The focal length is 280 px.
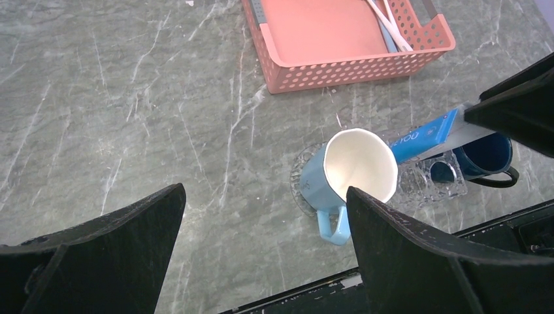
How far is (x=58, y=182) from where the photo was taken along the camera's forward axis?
0.319m

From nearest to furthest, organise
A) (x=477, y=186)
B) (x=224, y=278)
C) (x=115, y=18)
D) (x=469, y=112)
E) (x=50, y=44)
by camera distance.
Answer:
(x=469, y=112)
(x=224, y=278)
(x=50, y=44)
(x=115, y=18)
(x=477, y=186)

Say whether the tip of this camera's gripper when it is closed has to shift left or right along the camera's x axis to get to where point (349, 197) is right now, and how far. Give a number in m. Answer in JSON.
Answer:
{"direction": "right", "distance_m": 0.044}

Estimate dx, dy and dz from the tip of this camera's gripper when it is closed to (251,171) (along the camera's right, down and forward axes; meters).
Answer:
(-0.027, -0.001, 0.226)

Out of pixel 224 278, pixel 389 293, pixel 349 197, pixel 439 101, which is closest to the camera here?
pixel 389 293

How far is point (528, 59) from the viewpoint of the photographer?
58.4cm

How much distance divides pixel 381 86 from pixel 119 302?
18.60 inches

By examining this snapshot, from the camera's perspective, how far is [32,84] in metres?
0.343

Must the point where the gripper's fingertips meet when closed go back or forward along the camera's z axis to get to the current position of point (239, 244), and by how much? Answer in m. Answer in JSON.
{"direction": "forward", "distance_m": 0.195}

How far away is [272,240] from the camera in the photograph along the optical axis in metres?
0.355

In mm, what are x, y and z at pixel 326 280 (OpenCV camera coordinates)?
(64, 154, 356)

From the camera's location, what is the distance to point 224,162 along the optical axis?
370 mm

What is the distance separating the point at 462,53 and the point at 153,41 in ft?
1.829

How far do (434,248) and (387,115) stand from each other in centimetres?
41.9

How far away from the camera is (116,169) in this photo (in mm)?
337

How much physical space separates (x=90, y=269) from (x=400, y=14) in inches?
22.51

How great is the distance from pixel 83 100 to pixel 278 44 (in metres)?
0.282

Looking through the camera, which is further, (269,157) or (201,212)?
(269,157)

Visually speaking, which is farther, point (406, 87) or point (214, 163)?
point (406, 87)

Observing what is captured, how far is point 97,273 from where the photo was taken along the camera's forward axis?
0.255 feet

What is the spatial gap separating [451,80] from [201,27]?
1.461 feet

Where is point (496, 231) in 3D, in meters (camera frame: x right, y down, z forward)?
(0.344, 0.113, 0.436)

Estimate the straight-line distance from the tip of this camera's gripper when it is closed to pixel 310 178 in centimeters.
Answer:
17.3

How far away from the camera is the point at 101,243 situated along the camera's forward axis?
0.079 m

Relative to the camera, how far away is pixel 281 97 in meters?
0.418

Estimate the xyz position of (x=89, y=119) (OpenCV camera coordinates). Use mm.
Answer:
(-231, -49, 347)
